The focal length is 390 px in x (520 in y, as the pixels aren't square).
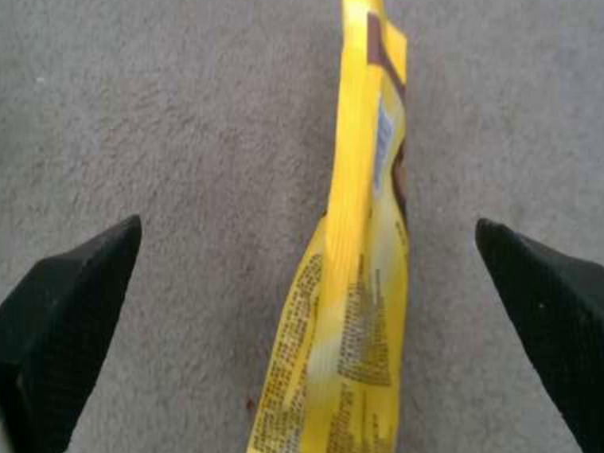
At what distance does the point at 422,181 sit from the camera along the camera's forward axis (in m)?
0.203

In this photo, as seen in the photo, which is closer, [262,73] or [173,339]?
[173,339]

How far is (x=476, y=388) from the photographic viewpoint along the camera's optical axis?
179 millimetres

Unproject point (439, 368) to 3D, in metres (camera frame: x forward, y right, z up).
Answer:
(0.180, 0.062, -0.048)

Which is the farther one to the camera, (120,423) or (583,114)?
(583,114)

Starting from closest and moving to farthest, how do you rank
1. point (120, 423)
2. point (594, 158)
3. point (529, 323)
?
1. point (529, 323)
2. point (120, 423)
3. point (594, 158)

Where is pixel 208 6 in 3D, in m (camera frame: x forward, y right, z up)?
(0.231, -0.058, 0.101)

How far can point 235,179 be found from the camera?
0.645 feet

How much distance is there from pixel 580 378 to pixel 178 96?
0.193 metres

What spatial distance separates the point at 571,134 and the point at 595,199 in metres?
0.030

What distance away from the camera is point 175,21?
0.225 meters

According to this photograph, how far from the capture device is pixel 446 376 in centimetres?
17.9

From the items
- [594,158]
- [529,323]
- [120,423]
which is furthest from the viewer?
[594,158]

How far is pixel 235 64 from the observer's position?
21.8 cm

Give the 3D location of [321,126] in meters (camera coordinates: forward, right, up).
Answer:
(0.210, 0.011, 0.041)

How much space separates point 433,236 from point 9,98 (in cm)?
23.4

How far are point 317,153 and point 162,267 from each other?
0.090 m

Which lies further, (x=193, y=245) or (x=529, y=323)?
(x=193, y=245)

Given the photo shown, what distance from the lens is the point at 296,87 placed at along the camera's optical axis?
21.6cm

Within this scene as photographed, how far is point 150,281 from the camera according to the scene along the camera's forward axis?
0.177 meters

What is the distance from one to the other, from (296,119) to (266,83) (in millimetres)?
25

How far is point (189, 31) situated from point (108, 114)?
2.38 inches

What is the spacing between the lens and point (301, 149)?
0.204 meters
